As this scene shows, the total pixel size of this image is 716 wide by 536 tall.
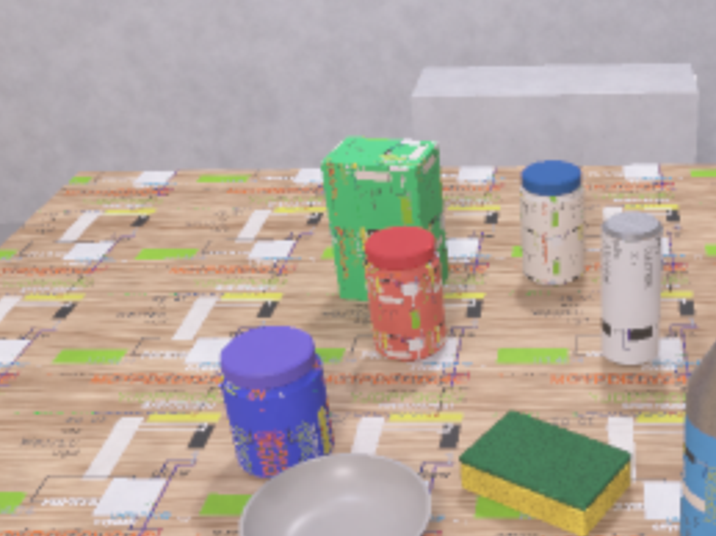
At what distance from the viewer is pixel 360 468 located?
2.680ft

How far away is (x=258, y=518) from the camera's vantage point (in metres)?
0.78

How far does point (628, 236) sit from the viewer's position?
868mm

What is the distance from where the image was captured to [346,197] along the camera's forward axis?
1041 millimetres

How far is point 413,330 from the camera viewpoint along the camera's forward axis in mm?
959

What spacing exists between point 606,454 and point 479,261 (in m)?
0.40

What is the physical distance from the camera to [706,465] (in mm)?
654

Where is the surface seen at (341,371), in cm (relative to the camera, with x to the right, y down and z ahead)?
(-1.5, 9.5, 98.1)

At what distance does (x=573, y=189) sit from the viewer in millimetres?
1027

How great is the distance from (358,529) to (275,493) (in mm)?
69

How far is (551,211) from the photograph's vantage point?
102.9 centimetres

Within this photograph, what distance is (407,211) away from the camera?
40.24 inches

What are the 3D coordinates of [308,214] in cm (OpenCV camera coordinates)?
(-5.8, -6.4, 129.8)

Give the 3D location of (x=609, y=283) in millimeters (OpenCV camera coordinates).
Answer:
(217, 12, 899)
